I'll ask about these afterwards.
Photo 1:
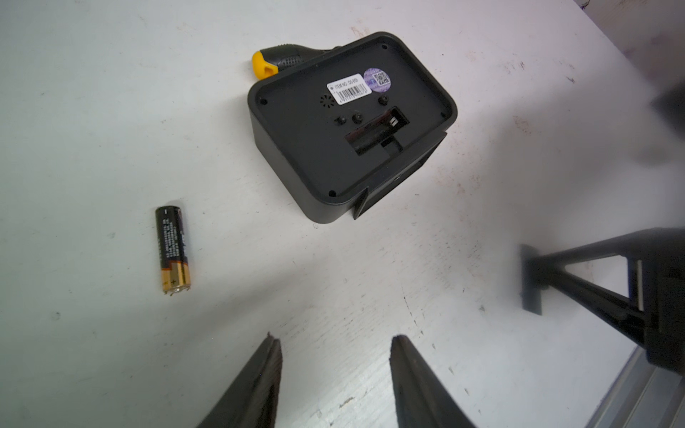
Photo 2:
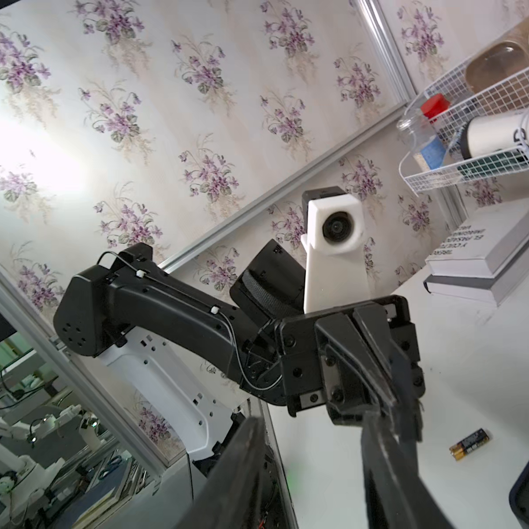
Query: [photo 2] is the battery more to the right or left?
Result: right
